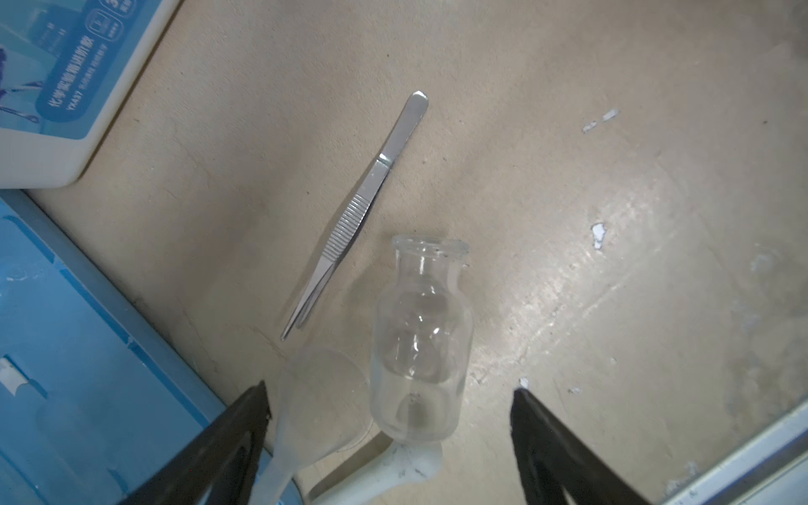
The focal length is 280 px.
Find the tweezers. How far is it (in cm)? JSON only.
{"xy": [354, 214], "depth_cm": 14.5}
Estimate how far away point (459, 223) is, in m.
0.15
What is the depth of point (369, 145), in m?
0.15
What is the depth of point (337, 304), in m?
0.17
